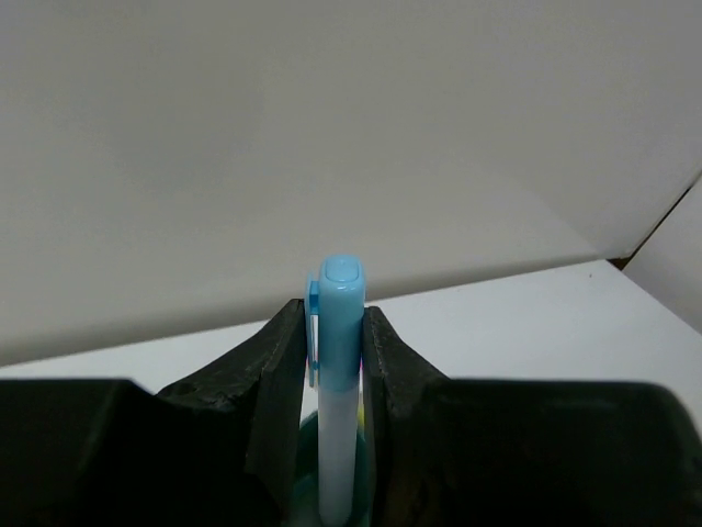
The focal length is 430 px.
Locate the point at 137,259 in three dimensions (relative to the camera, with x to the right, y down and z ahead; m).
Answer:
(-0.133, -0.005, 0.267)

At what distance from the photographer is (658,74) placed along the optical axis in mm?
376

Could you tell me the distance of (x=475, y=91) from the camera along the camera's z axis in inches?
11.68

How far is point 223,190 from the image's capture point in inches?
10.30

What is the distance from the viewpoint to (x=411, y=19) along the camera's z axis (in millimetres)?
239

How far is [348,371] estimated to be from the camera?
0.458ft

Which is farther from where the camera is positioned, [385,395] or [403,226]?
[403,226]

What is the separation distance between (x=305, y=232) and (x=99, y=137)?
146 millimetres

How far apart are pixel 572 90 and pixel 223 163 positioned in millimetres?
278

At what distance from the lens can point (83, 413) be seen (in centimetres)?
3.3

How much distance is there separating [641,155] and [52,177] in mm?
532

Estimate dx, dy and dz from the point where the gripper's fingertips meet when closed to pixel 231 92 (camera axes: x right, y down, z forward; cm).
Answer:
(-5.6, -10.8, 7.4)

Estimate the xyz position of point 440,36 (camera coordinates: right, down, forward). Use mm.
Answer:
(53, -138, 255)

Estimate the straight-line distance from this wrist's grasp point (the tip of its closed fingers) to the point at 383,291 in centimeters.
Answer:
27.3

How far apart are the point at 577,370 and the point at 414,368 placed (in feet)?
1.258

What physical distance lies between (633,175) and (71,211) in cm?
54.2

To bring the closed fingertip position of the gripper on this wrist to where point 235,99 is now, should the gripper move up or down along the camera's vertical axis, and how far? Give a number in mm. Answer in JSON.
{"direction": "up", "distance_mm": 105}

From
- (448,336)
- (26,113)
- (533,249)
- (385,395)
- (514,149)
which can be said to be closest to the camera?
(385,395)

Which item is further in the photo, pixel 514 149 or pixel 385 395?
pixel 514 149

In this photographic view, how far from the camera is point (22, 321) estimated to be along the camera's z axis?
10.23 inches

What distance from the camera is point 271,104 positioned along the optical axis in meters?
0.237

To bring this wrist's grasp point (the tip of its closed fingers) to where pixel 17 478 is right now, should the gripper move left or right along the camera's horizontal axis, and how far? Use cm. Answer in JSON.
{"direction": "left", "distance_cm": 1.7}

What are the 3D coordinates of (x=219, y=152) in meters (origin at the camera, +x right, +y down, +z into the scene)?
(-0.074, -0.065, 0.243)

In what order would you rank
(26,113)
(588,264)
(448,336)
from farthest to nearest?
(588,264), (448,336), (26,113)

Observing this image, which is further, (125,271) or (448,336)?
(448,336)

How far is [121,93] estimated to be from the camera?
0.657 feet

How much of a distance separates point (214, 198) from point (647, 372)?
1.467ft
